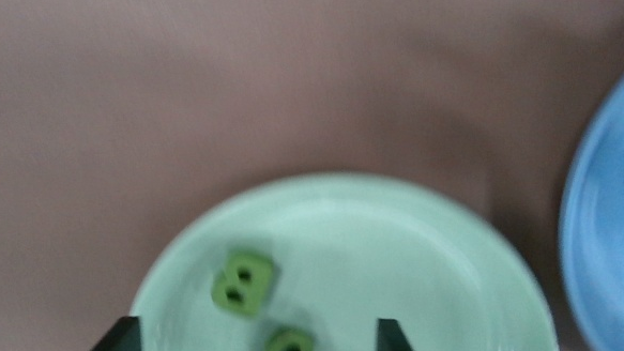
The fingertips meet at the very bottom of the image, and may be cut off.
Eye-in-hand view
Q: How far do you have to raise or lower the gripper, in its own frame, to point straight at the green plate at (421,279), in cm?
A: Up by 1.4 centimeters.
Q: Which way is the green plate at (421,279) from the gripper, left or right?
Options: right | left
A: right
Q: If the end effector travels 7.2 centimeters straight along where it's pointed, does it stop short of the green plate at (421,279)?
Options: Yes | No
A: No
